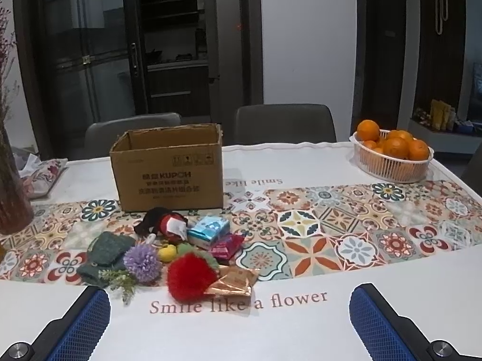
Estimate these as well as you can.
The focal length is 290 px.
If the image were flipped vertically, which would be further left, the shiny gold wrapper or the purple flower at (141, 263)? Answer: the purple flower
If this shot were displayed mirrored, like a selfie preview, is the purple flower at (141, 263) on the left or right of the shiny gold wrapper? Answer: right
